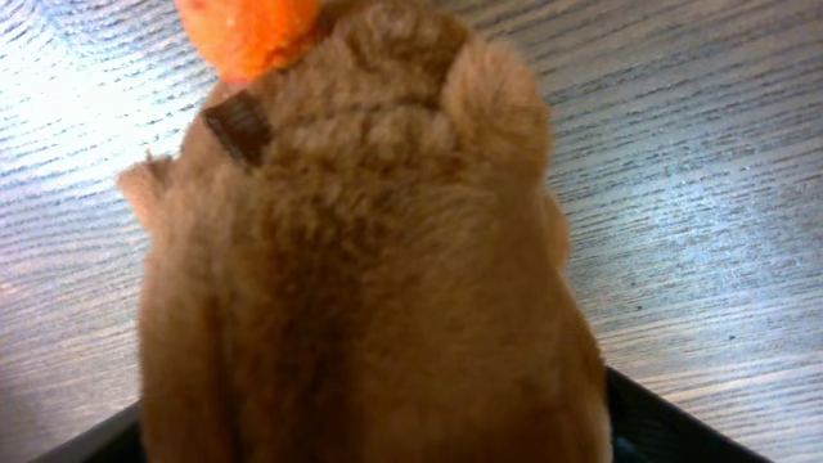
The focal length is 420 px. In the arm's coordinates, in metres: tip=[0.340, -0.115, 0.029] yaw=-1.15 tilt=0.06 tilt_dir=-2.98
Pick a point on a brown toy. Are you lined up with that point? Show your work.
Brown toy: pixel (367, 335)
Spot straight below the gripper: (410, 278)
Offset right in the image ≈ -0.005 m
Offset up in the image ≈ 0.034 m (measured in the arm's xy plane; from this camera angle, the point appears below the landing spot)
Image right, in the arm's axes = (cos(yaw), sin(yaw)) = (cos(-1.15), sin(-1.15)) = (0.408, -0.913)
Image up, in the arm's axes = (-sin(yaw), cos(yaw)) = (0.913, 0.408)
Move = offset right × image right + offset up × image up = -0.005 × (0.408, -0.913) + 0.034 × (0.913, 0.408) = (0.029, 0.018) m
Goal = tip + move = (0.340, -0.115) + (0.029, 0.018) = (0.369, -0.097) m
Length of the move = √(0.029² + 0.018²) = 0.034 m
Lined up (within 0.02 m)? 0.034 ≥ 0.02, so no
